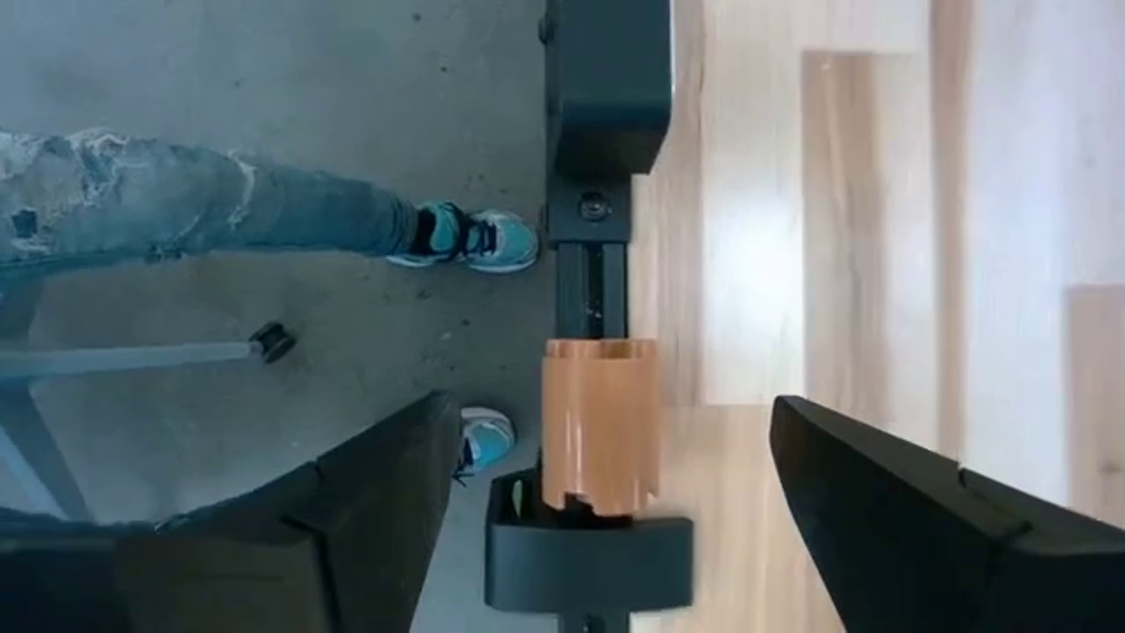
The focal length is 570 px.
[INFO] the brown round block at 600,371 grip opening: 3.1 cm
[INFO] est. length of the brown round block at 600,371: 4.4 cm
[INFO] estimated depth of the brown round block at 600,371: 14.4 cm
